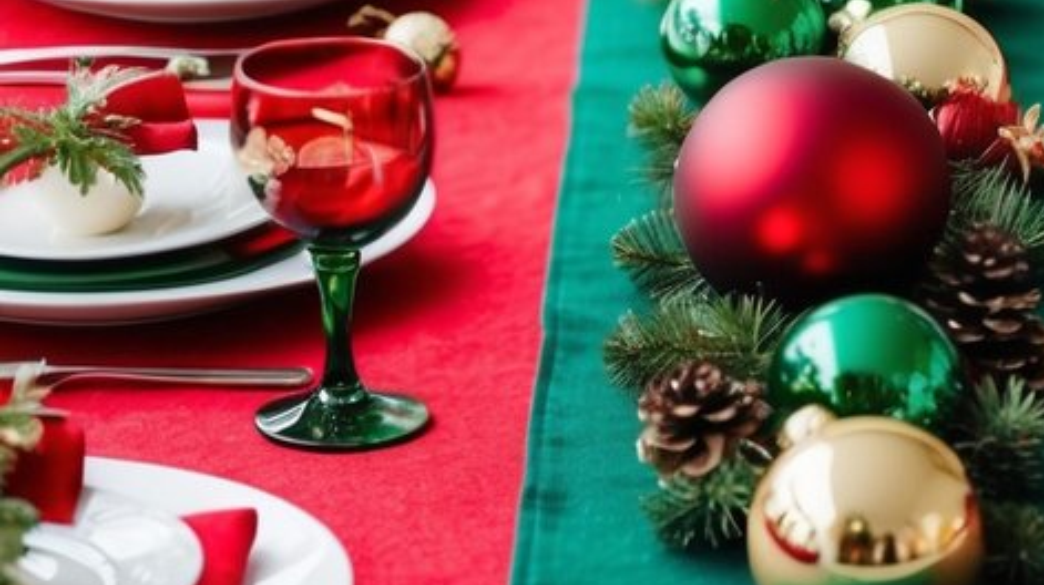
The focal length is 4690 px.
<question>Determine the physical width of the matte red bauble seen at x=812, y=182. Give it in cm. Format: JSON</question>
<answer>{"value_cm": 11}</answer>
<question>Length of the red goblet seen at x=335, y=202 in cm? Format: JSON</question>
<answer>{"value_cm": 16}</answer>
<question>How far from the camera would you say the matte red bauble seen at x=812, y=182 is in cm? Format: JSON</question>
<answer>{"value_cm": 190}</answer>
